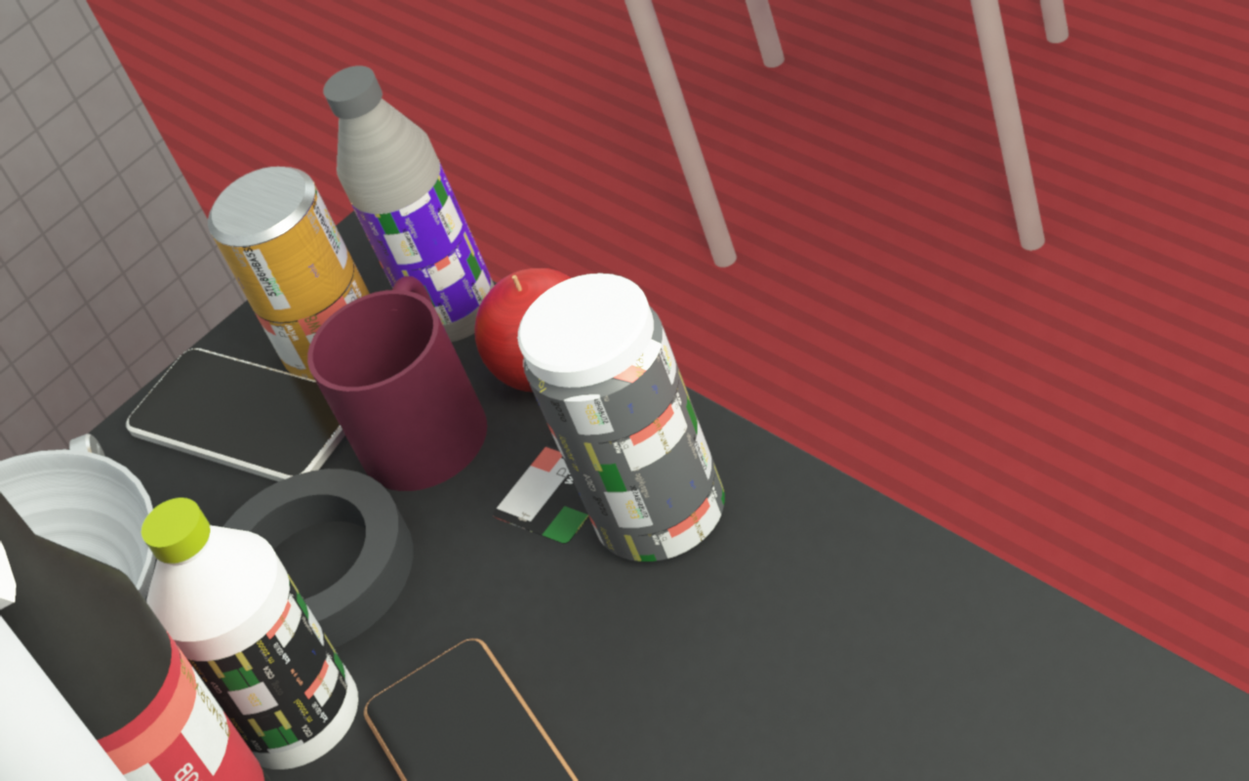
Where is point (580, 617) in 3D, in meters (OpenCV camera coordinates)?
(-0.023, 0.119, 1.158)

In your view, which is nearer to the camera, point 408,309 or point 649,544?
point 649,544

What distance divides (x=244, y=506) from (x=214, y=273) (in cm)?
57.2

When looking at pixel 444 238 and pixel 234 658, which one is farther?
pixel 444 238

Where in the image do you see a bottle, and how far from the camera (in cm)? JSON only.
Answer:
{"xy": [248, 636], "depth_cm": 107.3}

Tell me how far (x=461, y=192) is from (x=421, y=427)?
178.1cm

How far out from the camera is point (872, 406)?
2506 millimetres

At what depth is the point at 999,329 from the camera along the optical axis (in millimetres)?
2533

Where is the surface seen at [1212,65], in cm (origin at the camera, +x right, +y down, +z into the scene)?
(72.8, -40.1, 273.7)

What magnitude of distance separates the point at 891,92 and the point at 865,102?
3.7 cm

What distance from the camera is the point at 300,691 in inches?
43.76

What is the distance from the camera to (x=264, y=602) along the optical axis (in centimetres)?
107.3

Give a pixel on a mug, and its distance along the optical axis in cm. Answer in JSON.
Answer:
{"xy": [405, 409], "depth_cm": 121.1}

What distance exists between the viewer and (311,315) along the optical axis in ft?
4.26

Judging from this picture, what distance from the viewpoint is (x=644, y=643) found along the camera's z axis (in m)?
1.13

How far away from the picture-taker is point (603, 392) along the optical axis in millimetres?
1073

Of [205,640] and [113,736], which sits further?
[205,640]

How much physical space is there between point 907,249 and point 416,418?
1.53m

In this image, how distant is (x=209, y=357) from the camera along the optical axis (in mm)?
1373
